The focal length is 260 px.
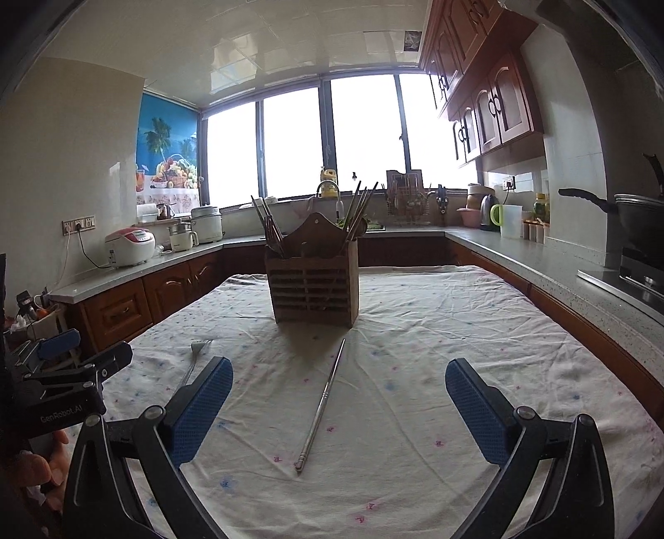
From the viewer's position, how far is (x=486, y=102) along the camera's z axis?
94.9 cm

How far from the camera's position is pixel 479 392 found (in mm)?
76

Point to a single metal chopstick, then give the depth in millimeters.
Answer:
(323, 404), 239 millimeters

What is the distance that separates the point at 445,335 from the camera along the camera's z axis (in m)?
0.35

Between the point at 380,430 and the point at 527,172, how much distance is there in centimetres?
164.6

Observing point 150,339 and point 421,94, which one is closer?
point 150,339

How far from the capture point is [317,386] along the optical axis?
0.888 feet

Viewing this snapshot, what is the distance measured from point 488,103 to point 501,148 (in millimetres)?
262

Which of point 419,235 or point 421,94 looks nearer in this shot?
point 419,235

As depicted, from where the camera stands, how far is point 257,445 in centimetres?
18.6

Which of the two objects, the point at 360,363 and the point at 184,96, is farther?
the point at 184,96

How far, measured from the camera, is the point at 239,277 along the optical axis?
0.78 m

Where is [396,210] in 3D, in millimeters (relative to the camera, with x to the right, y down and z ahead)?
(421, -530, 1736)

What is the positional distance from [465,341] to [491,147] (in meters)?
1.25

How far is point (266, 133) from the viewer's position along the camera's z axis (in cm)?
208.8

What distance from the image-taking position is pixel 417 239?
1383mm

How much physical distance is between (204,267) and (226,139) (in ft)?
5.20

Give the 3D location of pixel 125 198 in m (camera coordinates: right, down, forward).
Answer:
(-1.479, -0.599, 1.249)
